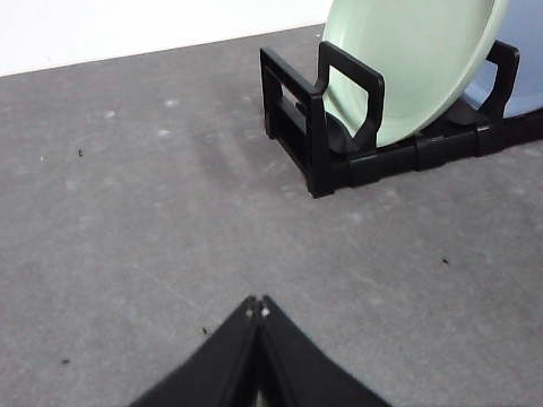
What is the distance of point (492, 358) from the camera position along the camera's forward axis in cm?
24.5

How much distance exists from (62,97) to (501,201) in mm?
466

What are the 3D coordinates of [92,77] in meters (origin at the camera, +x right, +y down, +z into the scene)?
(-0.219, -0.154, 0.626)

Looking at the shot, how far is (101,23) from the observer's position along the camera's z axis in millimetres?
665

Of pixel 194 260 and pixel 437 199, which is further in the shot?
pixel 437 199

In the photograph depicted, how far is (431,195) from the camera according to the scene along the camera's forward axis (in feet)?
1.192

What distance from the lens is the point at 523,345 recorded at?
250 millimetres

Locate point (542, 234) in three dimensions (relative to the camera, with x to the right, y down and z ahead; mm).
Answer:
(164, 19, 317)

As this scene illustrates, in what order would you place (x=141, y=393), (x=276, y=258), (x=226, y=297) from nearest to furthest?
(x=141, y=393) < (x=226, y=297) < (x=276, y=258)

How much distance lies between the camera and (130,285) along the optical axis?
30.5 centimetres

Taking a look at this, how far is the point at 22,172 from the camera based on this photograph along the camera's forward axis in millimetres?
434

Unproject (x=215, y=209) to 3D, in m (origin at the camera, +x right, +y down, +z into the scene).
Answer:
(-0.040, 0.004, 0.368)

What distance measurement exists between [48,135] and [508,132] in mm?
408

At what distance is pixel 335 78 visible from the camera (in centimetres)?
44.6

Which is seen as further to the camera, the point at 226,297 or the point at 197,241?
the point at 197,241

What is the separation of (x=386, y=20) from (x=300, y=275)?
0.781 ft

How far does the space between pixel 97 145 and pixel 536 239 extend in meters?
0.362

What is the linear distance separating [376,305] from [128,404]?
13.5 cm

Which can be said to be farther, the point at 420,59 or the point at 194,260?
the point at 420,59

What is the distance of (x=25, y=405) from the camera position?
0.241 m

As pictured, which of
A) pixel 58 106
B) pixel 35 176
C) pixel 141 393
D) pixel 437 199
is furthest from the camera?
pixel 58 106

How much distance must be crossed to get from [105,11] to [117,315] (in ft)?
1.650

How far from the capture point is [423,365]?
24.4cm
